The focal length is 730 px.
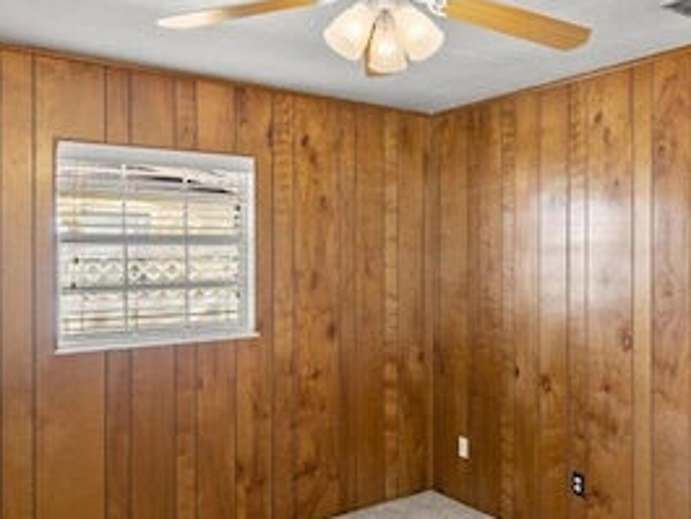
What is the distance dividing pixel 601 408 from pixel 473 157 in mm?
1640

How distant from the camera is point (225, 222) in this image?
3.98 m

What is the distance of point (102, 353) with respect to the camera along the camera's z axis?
3.65 m

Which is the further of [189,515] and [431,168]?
[431,168]

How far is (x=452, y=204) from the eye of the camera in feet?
14.5

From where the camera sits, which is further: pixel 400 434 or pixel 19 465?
pixel 400 434

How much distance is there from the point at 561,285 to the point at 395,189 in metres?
1.29

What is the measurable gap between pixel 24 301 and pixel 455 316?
225 cm

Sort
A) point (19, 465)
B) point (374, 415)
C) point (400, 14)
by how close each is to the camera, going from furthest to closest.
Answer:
point (374, 415), point (19, 465), point (400, 14)

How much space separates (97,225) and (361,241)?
4.69 ft

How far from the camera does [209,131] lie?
152 inches

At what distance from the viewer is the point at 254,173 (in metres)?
4.02

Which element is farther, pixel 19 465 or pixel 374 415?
pixel 374 415

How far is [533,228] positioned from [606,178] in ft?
1.83

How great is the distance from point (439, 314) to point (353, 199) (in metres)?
0.90

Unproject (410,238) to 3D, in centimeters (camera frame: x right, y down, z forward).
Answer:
(44, -13, 453)

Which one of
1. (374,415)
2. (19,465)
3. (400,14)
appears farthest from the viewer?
(374,415)

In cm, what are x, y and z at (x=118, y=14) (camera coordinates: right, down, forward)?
(-81, -92, 287)

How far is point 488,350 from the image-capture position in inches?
163

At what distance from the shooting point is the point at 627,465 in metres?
3.28

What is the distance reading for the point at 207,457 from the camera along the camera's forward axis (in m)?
3.92

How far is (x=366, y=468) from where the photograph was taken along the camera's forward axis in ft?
14.5

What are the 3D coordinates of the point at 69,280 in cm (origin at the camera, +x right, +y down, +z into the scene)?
(-122, 9, 361)
